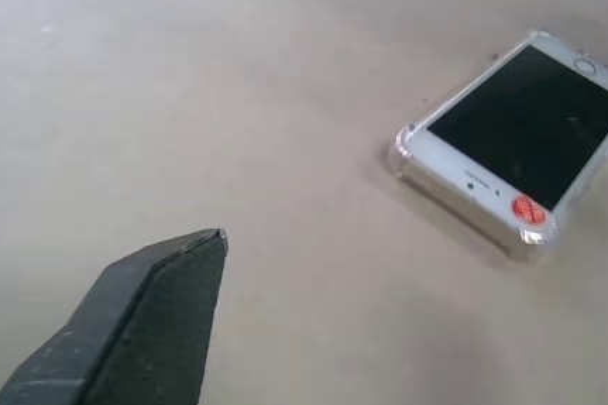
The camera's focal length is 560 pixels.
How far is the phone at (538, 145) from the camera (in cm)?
20.2
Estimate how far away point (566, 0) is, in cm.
28.9
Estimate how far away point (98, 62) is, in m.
0.17
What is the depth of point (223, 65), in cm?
18.6
